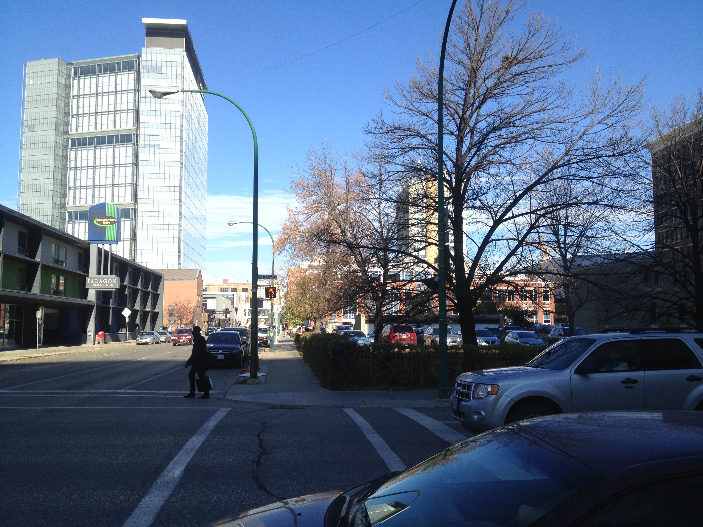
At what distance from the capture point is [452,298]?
768 inches

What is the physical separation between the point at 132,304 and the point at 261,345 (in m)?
32.9

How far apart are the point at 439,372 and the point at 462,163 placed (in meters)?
7.00

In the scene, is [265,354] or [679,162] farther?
[265,354]

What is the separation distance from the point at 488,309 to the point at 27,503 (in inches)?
1748

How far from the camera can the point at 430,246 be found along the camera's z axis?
19.5m

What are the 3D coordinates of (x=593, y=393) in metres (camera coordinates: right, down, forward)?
(3.55, 1.91, 8.00)

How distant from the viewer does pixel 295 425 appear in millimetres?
10133

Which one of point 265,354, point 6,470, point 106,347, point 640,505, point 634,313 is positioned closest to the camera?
point 640,505

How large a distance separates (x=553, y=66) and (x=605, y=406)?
13.0 m

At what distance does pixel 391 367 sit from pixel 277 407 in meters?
4.44

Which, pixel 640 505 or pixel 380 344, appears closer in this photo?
pixel 640 505

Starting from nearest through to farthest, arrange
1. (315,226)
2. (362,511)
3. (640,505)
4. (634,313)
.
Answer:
(640,505) < (362,511) < (634,313) < (315,226)

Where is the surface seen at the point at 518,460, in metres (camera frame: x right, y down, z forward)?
(0.74, 0.87, 2.42)

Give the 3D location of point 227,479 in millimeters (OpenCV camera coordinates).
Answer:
(-1443, 2514, 6328)

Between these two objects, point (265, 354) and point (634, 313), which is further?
point (265, 354)

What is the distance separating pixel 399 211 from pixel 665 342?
488 inches

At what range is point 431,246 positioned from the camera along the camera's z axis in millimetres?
23031

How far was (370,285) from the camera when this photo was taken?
1852 cm

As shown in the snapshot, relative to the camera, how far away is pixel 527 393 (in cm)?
782

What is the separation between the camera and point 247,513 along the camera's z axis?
9.93 feet

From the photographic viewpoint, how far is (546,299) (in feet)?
67.0

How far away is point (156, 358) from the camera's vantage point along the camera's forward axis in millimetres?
30969
